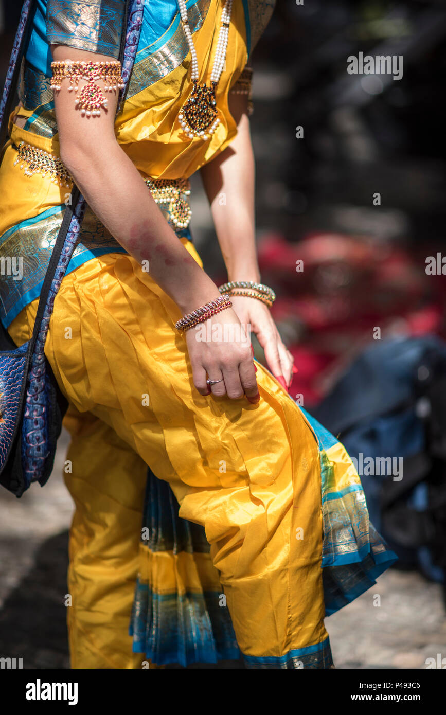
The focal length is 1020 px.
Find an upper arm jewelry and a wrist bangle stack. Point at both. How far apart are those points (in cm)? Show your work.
Upper arm jewelry: pixel (90, 89), depth ≈ 103.3 cm
Wrist bangle stack: pixel (251, 287), depth ≈ 127.2 cm
Offset in the image plane ≈ 25.0 cm
Depth offset = 127.2 − 103.3 = 23.9 cm
Straight-line distance = √(offset in the image plane² + depth offset²) = √(25.0² + 23.9²) = 34.6 cm
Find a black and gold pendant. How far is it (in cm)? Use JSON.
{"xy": [200, 111], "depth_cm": 113.2}
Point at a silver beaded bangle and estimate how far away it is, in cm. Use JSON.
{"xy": [203, 313], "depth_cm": 107.7}
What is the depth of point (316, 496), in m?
1.103
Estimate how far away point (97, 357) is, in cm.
110.9
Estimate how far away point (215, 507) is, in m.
1.086
